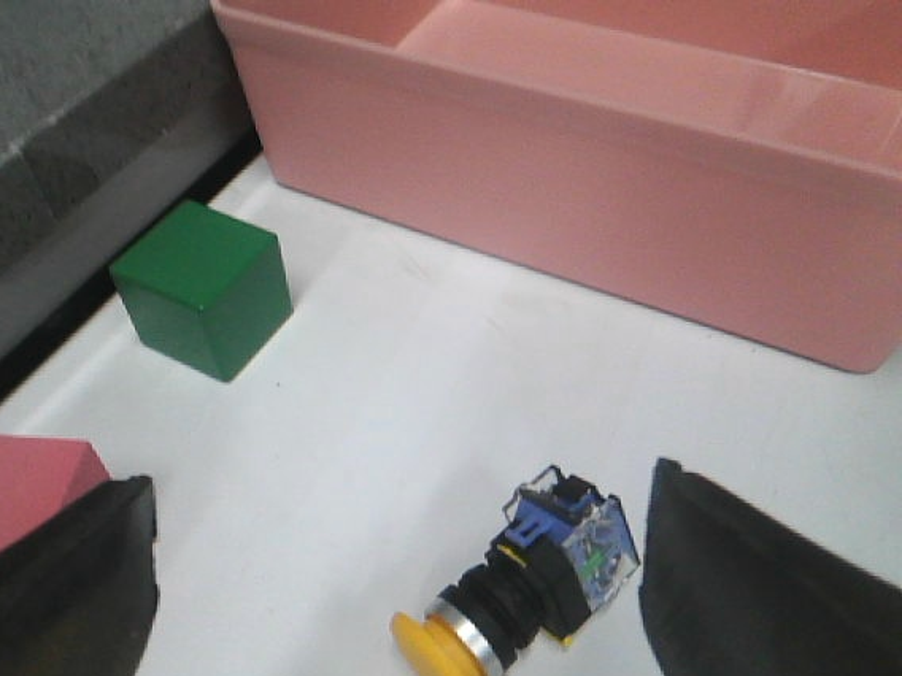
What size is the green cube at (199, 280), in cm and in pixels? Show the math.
True size: about 6.5 cm
Endpoints: (146, 232), (265, 339)
Size in pixels = sqrt((265 - 146)^2 + (339 - 232)^2) = 160 px
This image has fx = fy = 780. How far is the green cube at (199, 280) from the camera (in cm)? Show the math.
Depth = focal length * true size / size in pixels = 780 * 6.5 / 160 = 31.7 cm
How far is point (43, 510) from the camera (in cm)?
22.7
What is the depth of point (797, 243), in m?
0.279
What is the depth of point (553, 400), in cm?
31.6
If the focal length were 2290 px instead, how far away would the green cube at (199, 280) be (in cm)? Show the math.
Depth = focal length * true size / size in pixels = 2290 * 6.5 / 160 = 93.0 cm
